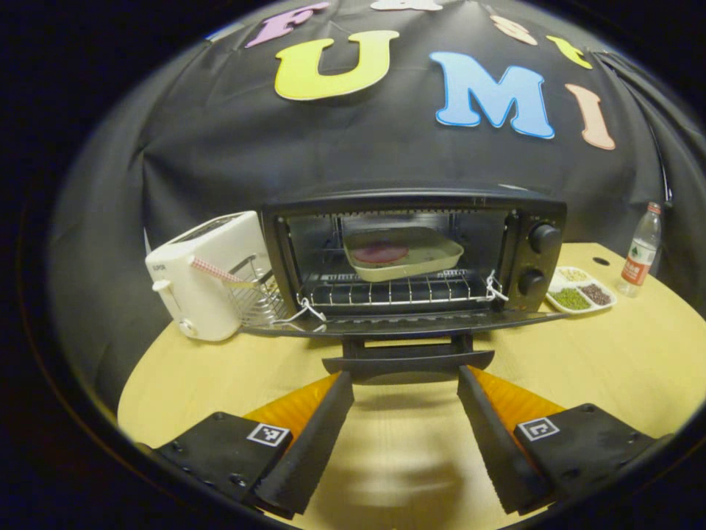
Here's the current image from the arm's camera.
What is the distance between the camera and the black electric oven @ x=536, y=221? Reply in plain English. 19.2 cm, roughly.
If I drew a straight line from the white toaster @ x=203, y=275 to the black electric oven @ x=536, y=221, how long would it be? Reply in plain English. Approximately 42.1 cm.
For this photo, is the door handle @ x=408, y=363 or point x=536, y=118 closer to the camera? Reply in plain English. The door handle @ x=408, y=363, it seems.
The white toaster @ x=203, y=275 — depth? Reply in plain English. About 28.0 cm.
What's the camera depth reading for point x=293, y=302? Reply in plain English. Its depth is about 30.9 cm.
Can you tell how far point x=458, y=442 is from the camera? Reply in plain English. Estimated at 14.0 cm.
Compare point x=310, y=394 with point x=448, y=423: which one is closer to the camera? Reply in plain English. Point x=310, y=394 sits closer.
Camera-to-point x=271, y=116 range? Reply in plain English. Somewhere near 44.0 cm.
